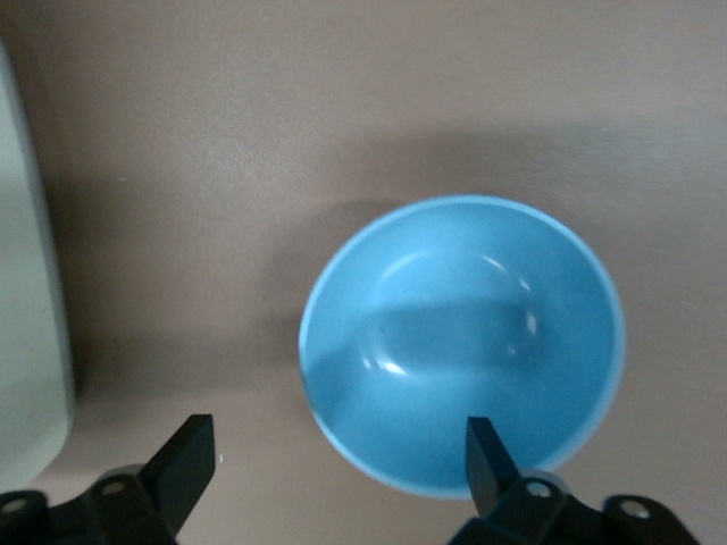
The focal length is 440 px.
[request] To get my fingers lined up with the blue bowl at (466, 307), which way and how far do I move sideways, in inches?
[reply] Maybe 2 in right.
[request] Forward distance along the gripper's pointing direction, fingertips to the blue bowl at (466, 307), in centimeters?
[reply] Still 6 cm.
